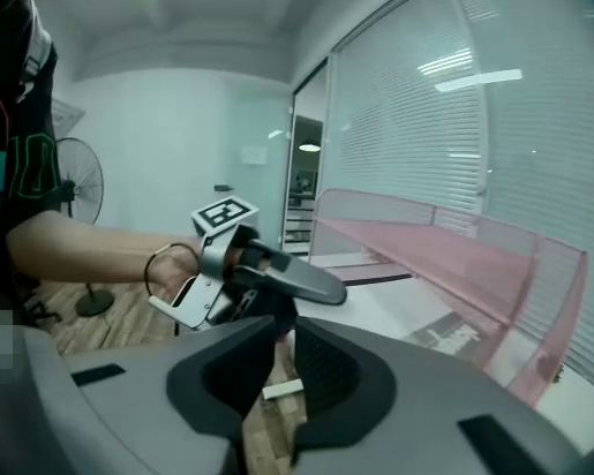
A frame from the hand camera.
Report the depth value at the point at x=331, y=179.
Answer: ~1.20 metres.
Camera-to-point at x=307, y=73 range?
Answer: ~1.34 metres.
Taking 0.81 metres as the threshold, is the point at x=170, y=178 beyond it from the camera? Answer yes or no.
Answer: Yes.
